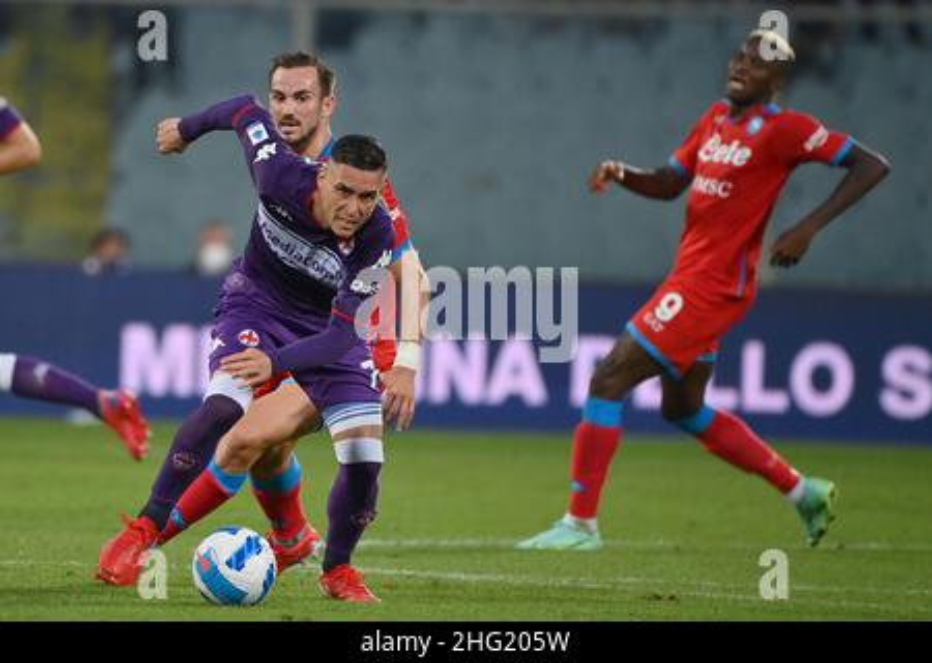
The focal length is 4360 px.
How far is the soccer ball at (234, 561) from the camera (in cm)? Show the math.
Edge pixels: (190, 566), (276, 566)
True span ≈ 29.3 cm
Apparent span = 276 - 190 = 86 px
Distance = focal length * true span / apparent span = 4360 * 29.3 / 86 = 1485.4 cm
